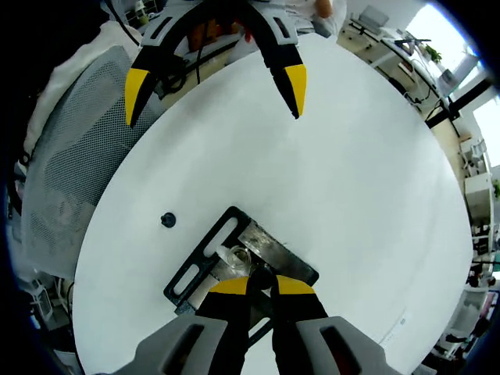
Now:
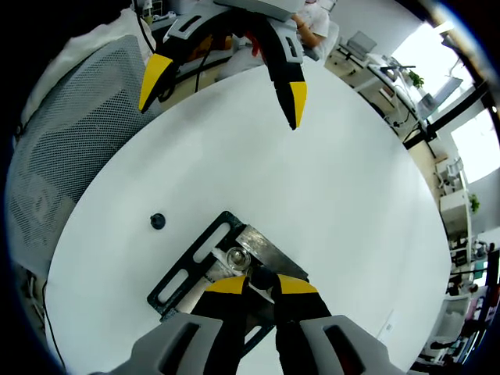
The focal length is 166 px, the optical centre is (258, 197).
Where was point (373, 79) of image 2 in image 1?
[390, 53]
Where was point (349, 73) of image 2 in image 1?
[365, 47]
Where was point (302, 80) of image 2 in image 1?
[300, 63]
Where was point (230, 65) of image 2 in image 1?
[236, 49]
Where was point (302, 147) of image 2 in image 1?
[312, 132]
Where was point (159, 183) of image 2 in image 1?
[167, 183]
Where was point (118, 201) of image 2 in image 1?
[131, 203]
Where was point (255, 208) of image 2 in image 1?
[263, 201]
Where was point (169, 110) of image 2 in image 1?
[172, 107]
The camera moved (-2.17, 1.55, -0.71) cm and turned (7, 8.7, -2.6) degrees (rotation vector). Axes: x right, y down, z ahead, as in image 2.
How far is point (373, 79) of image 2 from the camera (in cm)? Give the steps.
Same point in image 1: (390, 53)
Lens distortion: too large to triangulate
Depth by eye ≈ 107.9 cm
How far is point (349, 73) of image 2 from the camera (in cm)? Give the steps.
Same point in image 1: (365, 47)
Lens distortion: too large to triangulate
Depth by eye ≈ 193.6 cm
